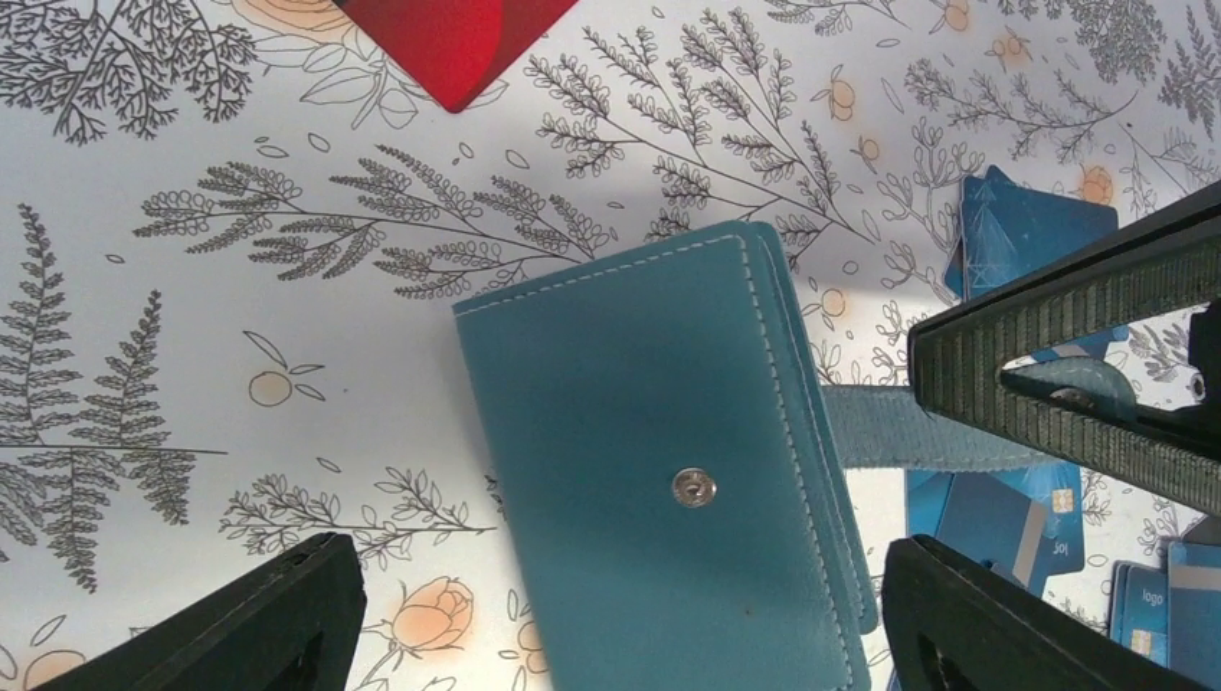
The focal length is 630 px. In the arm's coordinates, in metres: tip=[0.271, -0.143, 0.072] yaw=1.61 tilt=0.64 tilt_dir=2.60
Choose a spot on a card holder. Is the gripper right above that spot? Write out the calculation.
Card holder: pixel (638, 353)
Where the gripper would land: (542, 515)
Gap right in the picture: about 0.014 m
Gap up in the picture: about 0.035 m
Picture right, in the arm's axes = (cos(yaw), sin(yaw)) = (cos(1.61), sin(1.61)) = (-0.039, 0.999)
Picture up, in the arm's axes = (-sin(yaw), cos(yaw)) = (-0.999, -0.039)
Move = gap right * picture right + gap up * picture up = 0.014 * (-0.039, 0.999) + 0.035 * (-0.999, -0.039) = (-0.036, 0.013) m
Target = tip + move = (0.271, -0.143) + (-0.036, 0.013) = (0.235, -0.130) m
Distance to move = sqrt((-0.036)^2 + 0.013^2) = 0.038 m
Lined up (within 0.02 m)? 0.038 >= 0.02, so no
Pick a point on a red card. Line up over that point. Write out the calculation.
Red card: pixel (455, 42)
Where the gripper would land: (542, 515)
Gap right in the picture: about -0.018 m
Gap up in the picture: about 0.118 m
Picture right, in the arm's axes = (cos(yaw), sin(yaw)) = (cos(1.61), sin(1.61)) = (-0.039, 0.999)
Picture up, in the arm's axes = (-sin(yaw), cos(yaw)) = (-0.999, -0.039)
Move = gap right * picture right + gap up * picture up = -0.018 * (-0.039, 0.999) + 0.118 * (-0.999, -0.039) = (-0.117, -0.023) m
Target = tip + move = (0.271, -0.143) + (-0.117, -0.023) = (0.154, -0.166) m
Distance to move = sqrt((-0.117)^2 + (-0.023)^2) = 0.119 m
Lined up to begin with (within 0.02 m)? 0.119 >= 0.02, so no
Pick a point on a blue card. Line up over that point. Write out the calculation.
Blue card: pixel (1192, 560)
Where the gripper would land: (542, 515)
Gap right in the picture: about 0.271 m
Gap up in the picture: about -0.043 m
Picture right, in the arm's axes = (cos(yaw), sin(yaw)) = (cos(1.61), sin(1.61)) = (-0.039, 0.999)
Picture up, in the arm's axes = (-sin(yaw), cos(yaw)) = (-0.999, -0.039)
Move = gap right * picture right + gap up * picture up = 0.271 * (-0.039, 0.999) + (-0.043) * (-0.999, -0.039) = (0.032, 0.272) m
Target = tip + move = (0.271, -0.143) + (0.032, 0.272) = (0.303, 0.129) m
Distance to move = sqrt(0.032^2 + 0.272^2) = 0.274 m
Lined up to begin with (within 0.02 m)? 0.274 >= 0.02, so no
